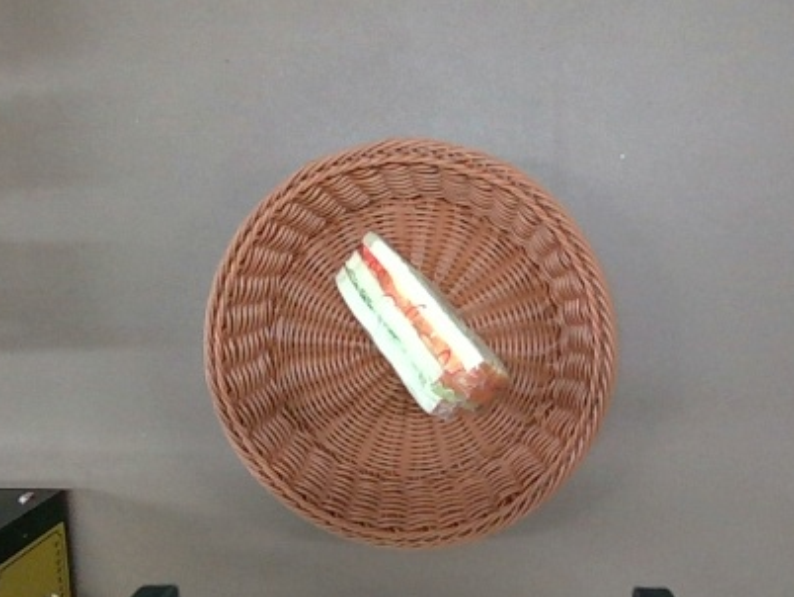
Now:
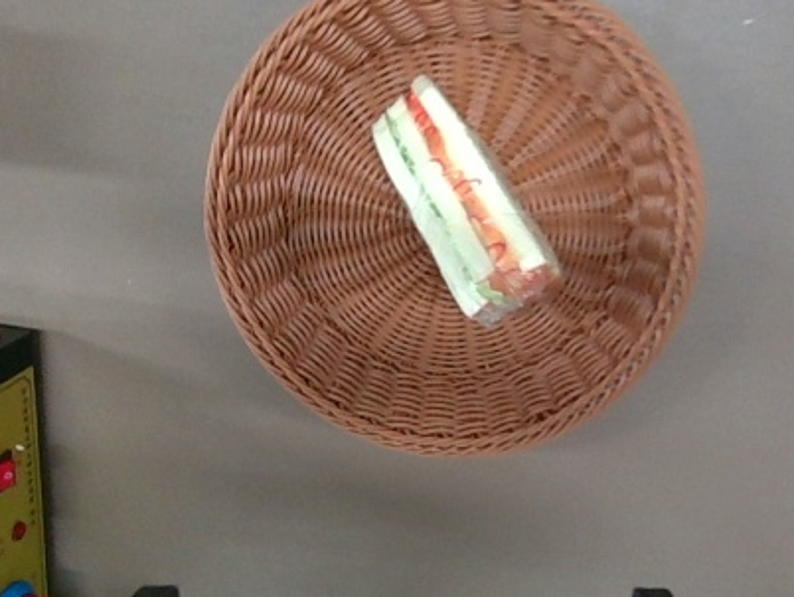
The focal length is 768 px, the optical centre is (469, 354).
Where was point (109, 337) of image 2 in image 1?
[129, 487]
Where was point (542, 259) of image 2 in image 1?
[481, 359]
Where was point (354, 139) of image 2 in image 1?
[322, 289]
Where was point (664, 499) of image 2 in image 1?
[636, 564]
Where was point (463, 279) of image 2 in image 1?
[420, 384]
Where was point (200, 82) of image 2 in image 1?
[192, 262]
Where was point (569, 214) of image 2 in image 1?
[507, 325]
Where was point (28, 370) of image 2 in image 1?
[60, 525]
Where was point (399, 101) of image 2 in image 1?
[355, 254]
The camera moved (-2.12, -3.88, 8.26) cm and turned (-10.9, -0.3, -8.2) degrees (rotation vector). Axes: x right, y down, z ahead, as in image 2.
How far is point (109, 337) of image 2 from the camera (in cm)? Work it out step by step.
In image 1: (129, 487)
Lens distortion: small
Without the rotation = (129, 487) rotated by (10.9, 0.3, 8.2) degrees = (132, 291)
Shift in y = 291 - 337 = -46 px
Pixels from centre = 291 - 354 = -63 px
Depth = (focal length × move down - pixels from centre × move ahead) / shift = (768 × (-3.88) - (-63) × 8.26) / (-46) = (-2979.84 - (-520.38)) / (-46) = -2459.46 / (-46) = 53.5 cm
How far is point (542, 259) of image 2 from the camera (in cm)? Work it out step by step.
In image 1: (481, 359)
Lens distortion: small
Without the rotation = (481, 359) rotated by (10.9, 0.3, 8.2) degrees = (495, 214)
Shift in x = 495 - 542 = -47 px
Pixels from centre = 495 - 469 = 26 px
Depth = (focal length × move right - pixels from centre × move ahead) / shift = (768 × (-2.12) - 26 × 8.26) / (-47) = (-1628.16 - 214.76) / (-47) = -1842.92 / (-47) = 39.2 cm
